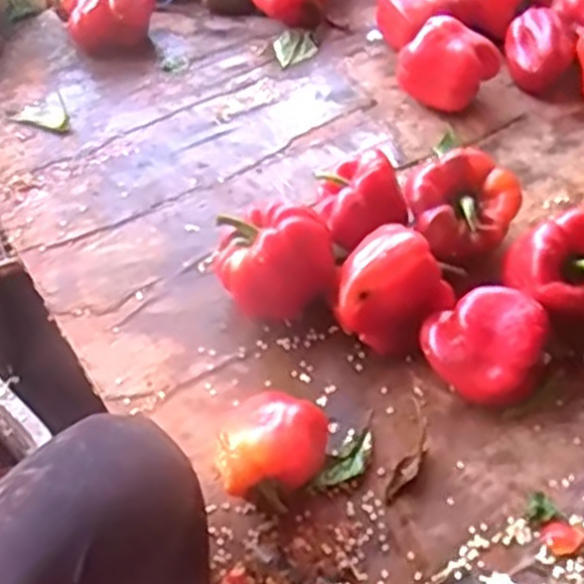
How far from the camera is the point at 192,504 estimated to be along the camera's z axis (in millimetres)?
511

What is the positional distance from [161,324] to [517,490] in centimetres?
32.1

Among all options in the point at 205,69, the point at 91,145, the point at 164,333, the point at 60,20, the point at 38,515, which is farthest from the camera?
the point at 60,20

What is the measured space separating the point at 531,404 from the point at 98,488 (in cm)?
34.5

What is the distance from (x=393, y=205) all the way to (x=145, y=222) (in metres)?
0.240

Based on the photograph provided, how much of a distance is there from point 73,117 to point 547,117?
1.682ft

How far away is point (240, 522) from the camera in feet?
1.890

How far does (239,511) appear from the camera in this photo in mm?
583

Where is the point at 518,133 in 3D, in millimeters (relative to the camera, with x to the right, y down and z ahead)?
(240, -168, 846)

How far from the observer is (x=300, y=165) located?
819mm

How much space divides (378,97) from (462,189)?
241mm

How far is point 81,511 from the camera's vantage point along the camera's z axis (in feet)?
1.495

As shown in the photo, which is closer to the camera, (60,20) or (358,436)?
(358,436)

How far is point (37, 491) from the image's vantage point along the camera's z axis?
466 millimetres

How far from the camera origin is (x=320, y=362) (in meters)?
0.662

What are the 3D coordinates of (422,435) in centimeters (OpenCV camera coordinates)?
(10.0, 11.0, 61.1)

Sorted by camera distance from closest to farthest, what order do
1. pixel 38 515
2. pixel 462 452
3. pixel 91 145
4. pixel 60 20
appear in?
pixel 38 515, pixel 462 452, pixel 91 145, pixel 60 20

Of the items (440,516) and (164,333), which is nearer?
(440,516)

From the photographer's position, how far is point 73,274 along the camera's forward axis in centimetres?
72.4

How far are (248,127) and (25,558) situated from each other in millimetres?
543

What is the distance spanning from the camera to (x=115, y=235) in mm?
755

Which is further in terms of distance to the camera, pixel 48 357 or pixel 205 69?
pixel 48 357

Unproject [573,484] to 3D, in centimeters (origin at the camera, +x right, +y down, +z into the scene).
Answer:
(20.8, 14.2, 59.1)
